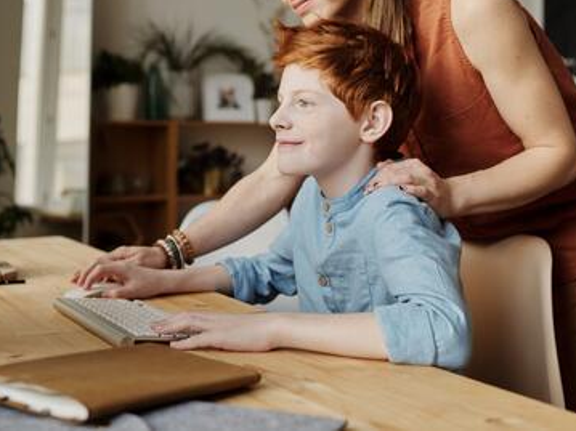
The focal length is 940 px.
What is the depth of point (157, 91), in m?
5.00
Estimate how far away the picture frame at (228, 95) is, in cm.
520.3
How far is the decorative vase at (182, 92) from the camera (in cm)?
510.5
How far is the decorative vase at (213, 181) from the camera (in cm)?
510.5
